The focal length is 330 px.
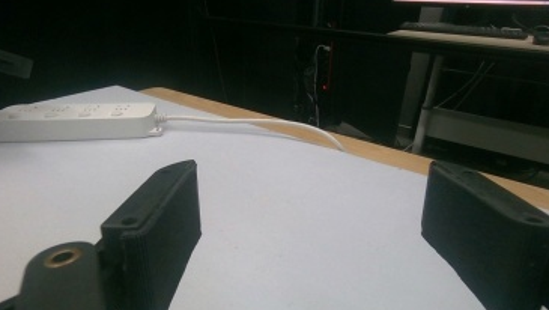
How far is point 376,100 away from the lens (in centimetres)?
211.4

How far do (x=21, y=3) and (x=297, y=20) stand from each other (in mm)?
1111

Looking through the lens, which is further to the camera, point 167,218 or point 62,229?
point 62,229

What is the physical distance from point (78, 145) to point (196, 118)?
16.1cm

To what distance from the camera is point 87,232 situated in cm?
28.0

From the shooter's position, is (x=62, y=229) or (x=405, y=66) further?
(x=405, y=66)

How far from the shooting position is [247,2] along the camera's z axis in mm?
1482

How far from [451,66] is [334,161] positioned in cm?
180.0

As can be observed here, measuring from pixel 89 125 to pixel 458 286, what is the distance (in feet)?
1.509

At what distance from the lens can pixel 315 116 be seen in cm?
214.6

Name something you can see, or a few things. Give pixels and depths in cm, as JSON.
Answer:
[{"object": "power strip", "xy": [72, 121], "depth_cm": 43.7}]

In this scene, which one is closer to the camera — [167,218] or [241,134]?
[167,218]

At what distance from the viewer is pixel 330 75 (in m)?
2.234

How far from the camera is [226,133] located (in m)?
0.488

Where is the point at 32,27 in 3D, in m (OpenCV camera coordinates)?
(-0.796, -0.418, 1.070)

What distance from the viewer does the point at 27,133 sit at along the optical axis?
0.431m

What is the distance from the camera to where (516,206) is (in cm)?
7.5

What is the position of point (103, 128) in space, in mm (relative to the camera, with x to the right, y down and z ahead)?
(-236, -36, 448)
